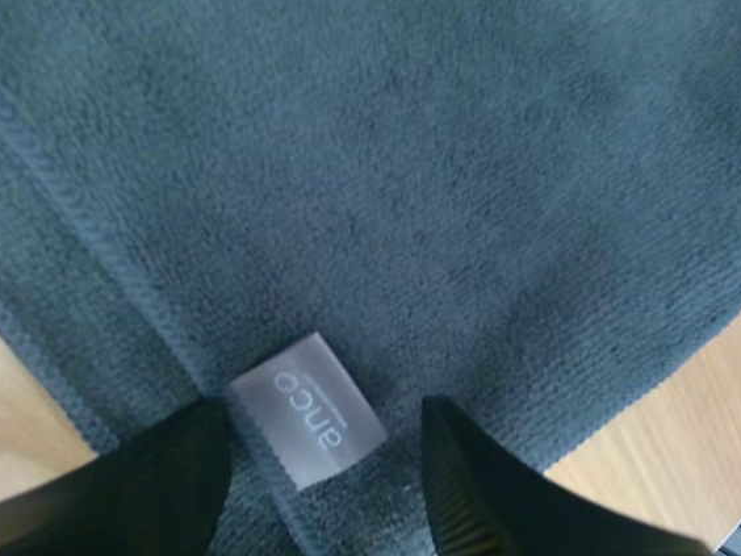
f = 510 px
the towel at (474, 176) → the white label at (309, 409) length: 0.062 m
the white label camera range: 0.101 m
depth of the towel: 0.115 m
